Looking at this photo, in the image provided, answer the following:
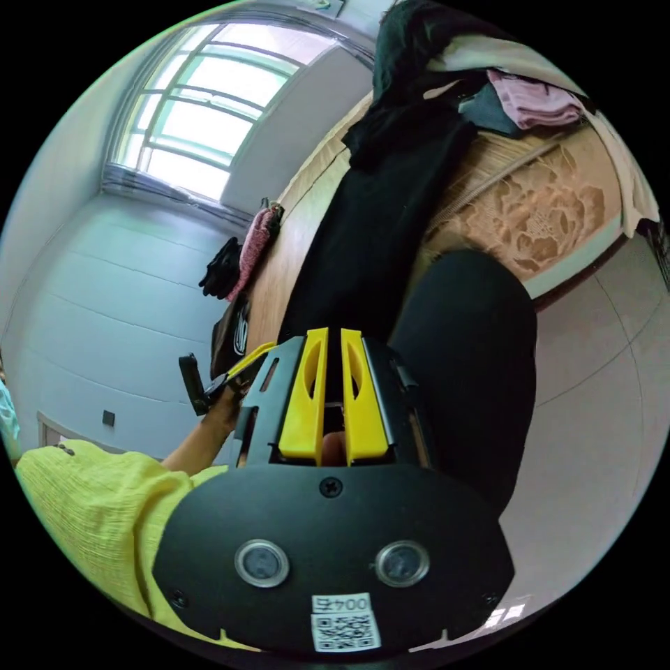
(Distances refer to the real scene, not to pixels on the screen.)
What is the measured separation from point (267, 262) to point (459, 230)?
3.245ft

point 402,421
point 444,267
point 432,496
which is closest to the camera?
point 432,496

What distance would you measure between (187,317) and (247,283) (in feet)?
3.518

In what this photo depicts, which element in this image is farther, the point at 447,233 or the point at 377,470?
the point at 447,233

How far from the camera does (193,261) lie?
6.241 ft

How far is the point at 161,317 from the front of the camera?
148.2cm

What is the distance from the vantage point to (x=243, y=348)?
2.781ft

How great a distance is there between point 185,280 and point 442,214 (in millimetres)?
2479

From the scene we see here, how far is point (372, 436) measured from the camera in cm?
6.5

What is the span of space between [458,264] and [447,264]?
1.3 cm

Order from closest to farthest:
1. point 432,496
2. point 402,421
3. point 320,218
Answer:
point 432,496 → point 402,421 → point 320,218

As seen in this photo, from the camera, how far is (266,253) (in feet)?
3.553

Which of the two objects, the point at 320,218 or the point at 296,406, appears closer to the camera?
the point at 296,406

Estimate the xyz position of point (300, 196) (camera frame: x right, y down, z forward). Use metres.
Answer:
(-0.207, -0.809, 0.909)

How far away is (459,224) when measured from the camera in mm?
208

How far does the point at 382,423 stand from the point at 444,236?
10.68 inches

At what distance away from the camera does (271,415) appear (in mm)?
70

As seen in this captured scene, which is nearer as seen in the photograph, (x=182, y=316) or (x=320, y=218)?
(x=320, y=218)

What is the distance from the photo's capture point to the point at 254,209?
2.218 metres

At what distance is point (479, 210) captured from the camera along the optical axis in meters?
0.186

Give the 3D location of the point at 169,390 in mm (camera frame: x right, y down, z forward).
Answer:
(-1497, 429, 1343)

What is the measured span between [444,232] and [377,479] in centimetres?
29.4

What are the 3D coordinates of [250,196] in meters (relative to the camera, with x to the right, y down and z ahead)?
(-1.169, -1.943, 2.054)
